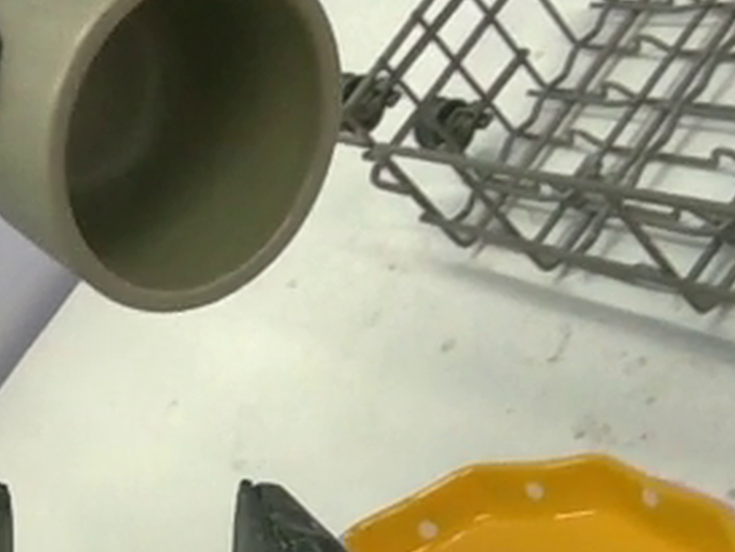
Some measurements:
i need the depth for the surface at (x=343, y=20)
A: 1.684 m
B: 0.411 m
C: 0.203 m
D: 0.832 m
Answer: D
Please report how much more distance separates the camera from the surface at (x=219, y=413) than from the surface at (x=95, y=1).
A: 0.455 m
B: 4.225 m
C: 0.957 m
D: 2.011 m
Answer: A
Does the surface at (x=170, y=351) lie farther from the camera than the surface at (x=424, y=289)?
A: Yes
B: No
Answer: A
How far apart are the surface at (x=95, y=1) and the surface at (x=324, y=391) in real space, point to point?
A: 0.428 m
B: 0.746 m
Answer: A
